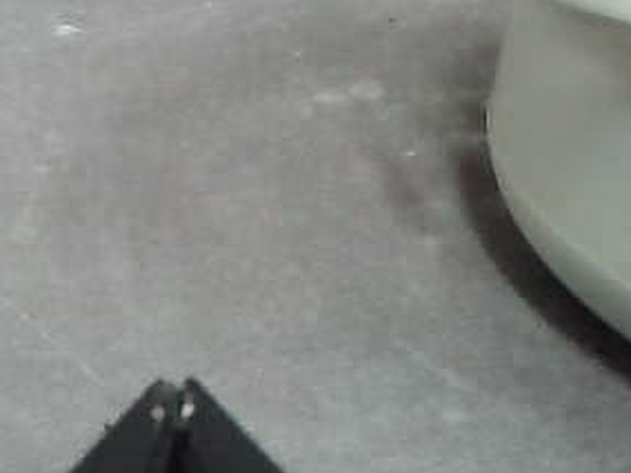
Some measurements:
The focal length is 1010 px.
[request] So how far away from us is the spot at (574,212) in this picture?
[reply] 28.9 centimetres.
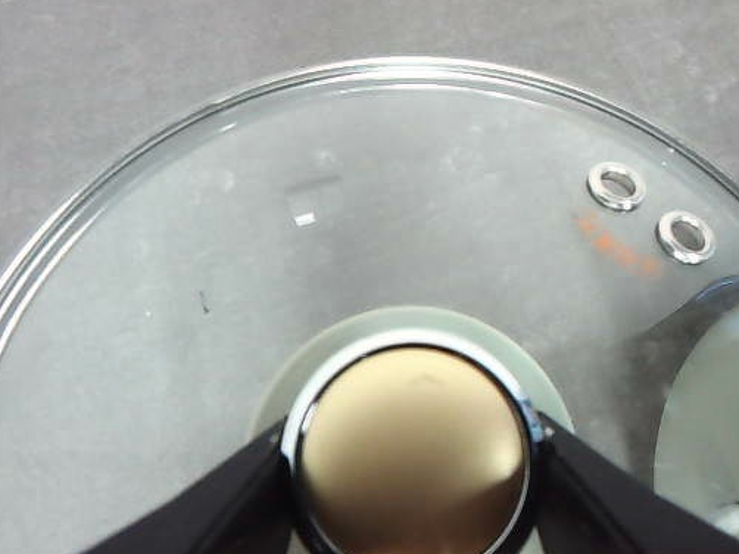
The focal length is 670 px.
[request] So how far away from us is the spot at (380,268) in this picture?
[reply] 43.6 centimetres.
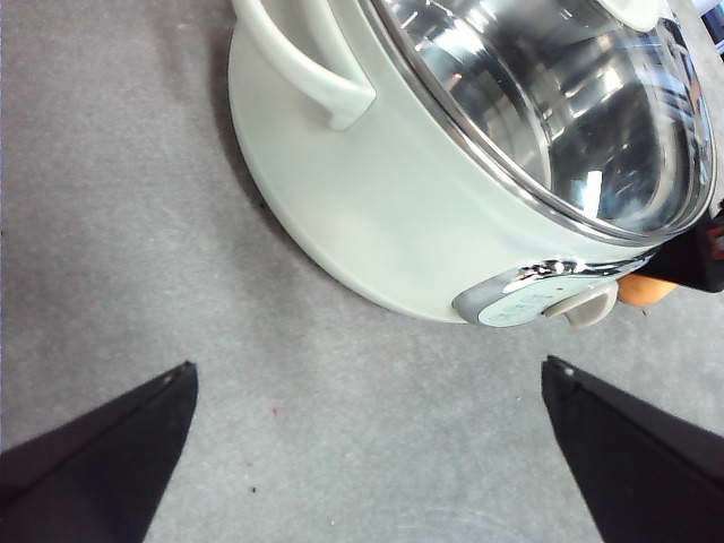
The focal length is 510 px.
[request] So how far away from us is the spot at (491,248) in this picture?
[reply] 21.1 centimetres.
